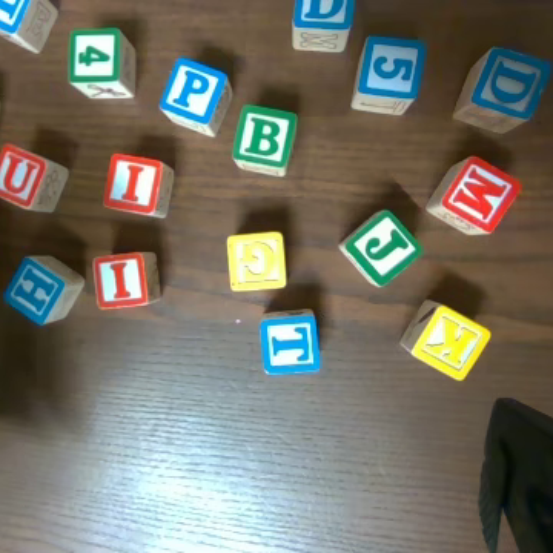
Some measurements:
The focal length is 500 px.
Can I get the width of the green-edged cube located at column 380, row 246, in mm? 31mm
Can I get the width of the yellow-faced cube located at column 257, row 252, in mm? 30mm
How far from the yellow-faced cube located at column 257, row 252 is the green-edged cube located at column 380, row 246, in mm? 64mm
